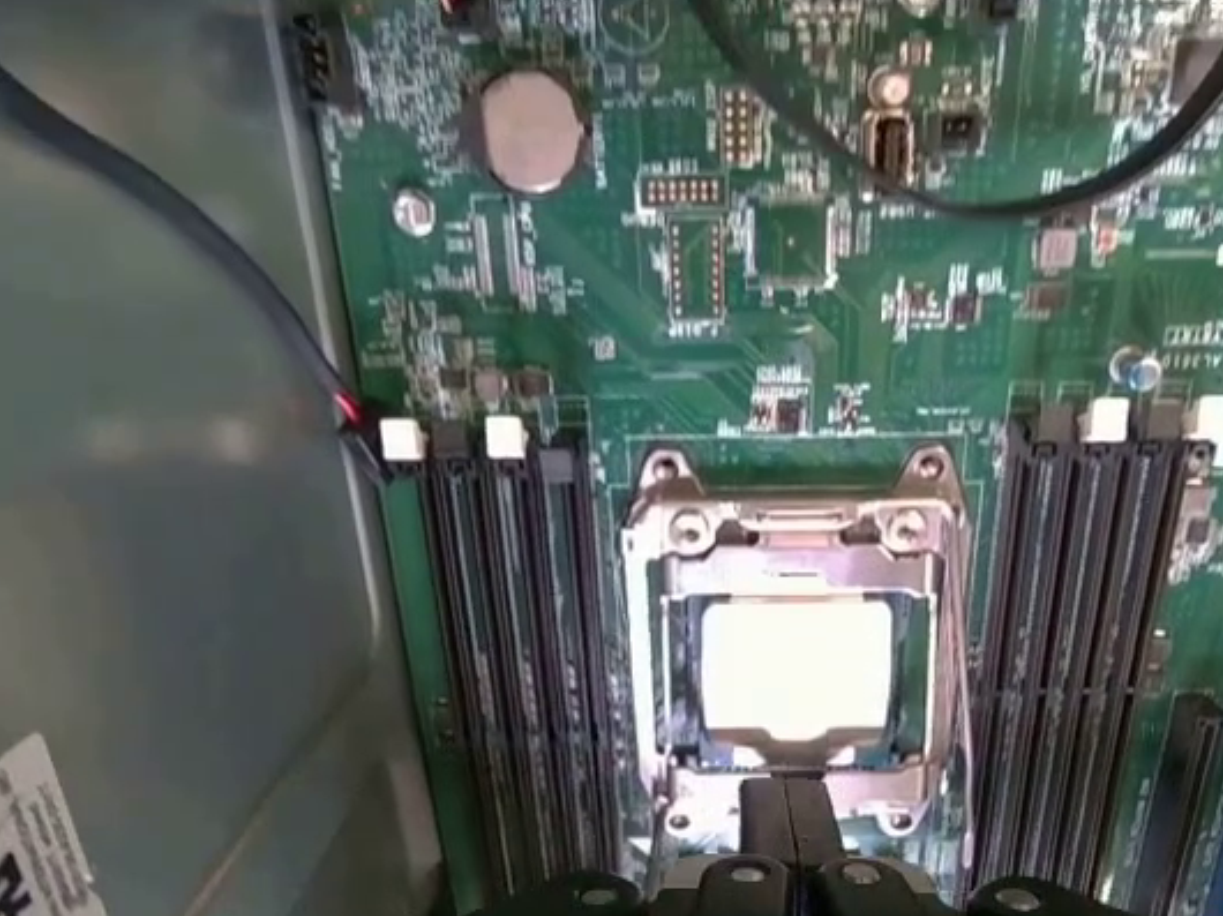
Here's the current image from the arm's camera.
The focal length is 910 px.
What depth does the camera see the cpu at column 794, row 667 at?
Approx. 20.4 cm

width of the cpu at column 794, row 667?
Approx. 4.3 cm

